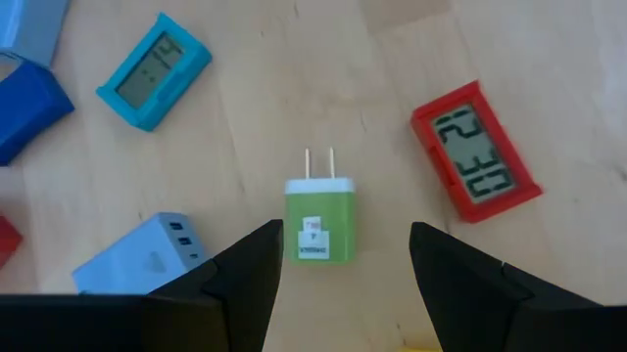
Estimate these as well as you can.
1. The green charger at x=317, y=222 is the target. Which way does the red clock at x=474, y=152 have to move in the image to reach it, right or left?
[a] left
[b] right
[a]
2. Considering only down and up in the image, which one backs the gripper off from the red clock at x=474, y=152?
[a] down
[b] up
[a]
3. Assuming the green charger at x=317, y=222 stays put, should the red clock at x=474, y=152 be carried down or up in the picture to reach it?
[a] down
[b] up
[a]
